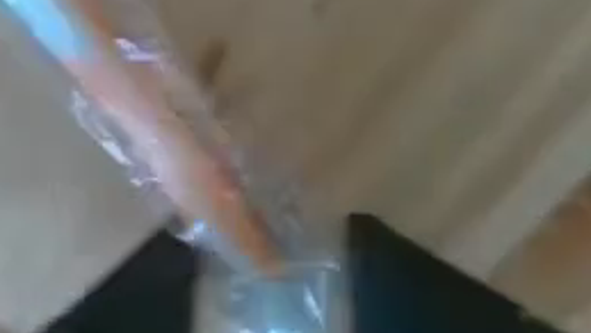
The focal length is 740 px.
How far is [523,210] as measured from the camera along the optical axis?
0.081 meters

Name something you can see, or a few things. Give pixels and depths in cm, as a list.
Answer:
- orange handle (208, 190): 8.0 cm

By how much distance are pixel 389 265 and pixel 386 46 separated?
0.084 feet

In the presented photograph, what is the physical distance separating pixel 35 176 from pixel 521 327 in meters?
0.051

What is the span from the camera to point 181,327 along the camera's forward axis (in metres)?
0.079

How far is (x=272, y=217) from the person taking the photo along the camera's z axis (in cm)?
8.3

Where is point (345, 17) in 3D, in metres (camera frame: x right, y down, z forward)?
(0.005, -0.014, 0.071)

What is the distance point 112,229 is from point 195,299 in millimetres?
14

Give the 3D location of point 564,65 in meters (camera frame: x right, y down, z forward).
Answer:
(0.025, -0.010, 0.074)

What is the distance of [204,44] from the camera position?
2.83 inches

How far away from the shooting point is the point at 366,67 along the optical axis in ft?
0.241

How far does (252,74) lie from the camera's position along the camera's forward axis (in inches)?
2.85

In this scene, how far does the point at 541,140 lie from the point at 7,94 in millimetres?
54

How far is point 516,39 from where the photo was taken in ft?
0.236

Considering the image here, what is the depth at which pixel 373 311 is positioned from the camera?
0.088 m
